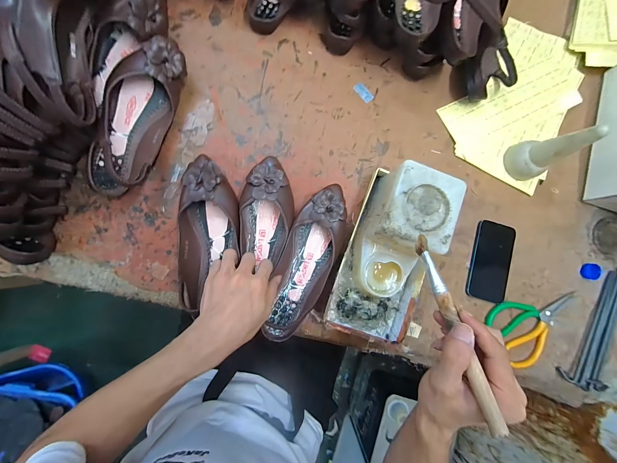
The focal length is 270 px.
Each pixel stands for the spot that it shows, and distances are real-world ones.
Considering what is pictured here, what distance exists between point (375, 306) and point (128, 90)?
54.3 cm

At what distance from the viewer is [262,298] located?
1.174ft

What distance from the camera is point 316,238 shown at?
46.7cm

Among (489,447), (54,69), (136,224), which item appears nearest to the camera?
(54,69)

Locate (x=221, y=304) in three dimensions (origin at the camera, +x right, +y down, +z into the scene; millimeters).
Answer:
(-109, 91, 333)

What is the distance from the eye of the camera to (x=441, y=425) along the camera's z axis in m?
0.270

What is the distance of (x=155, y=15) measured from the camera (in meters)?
0.422

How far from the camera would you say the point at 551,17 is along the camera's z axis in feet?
1.874

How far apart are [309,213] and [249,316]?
0.619ft

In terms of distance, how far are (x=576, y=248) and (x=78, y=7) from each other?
931mm

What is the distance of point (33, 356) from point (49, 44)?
1.272m

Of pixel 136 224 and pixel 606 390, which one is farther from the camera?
pixel 606 390

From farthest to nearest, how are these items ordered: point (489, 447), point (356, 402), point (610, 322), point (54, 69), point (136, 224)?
point (356, 402), point (489, 447), point (610, 322), point (136, 224), point (54, 69)

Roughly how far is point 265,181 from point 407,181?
0.701ft

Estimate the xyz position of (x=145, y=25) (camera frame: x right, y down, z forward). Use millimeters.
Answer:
(-256, -324, 420)

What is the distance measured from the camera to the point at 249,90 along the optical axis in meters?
0.489

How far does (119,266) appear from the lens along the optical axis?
1.430 feet

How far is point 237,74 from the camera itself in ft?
1.599

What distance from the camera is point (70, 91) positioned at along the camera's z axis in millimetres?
383

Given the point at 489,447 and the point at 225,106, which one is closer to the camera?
the point at 225,106

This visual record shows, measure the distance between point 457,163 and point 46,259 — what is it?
732mm

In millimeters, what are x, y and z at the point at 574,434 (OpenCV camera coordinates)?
(572, 436, 573)

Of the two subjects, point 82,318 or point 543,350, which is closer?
point 543,350
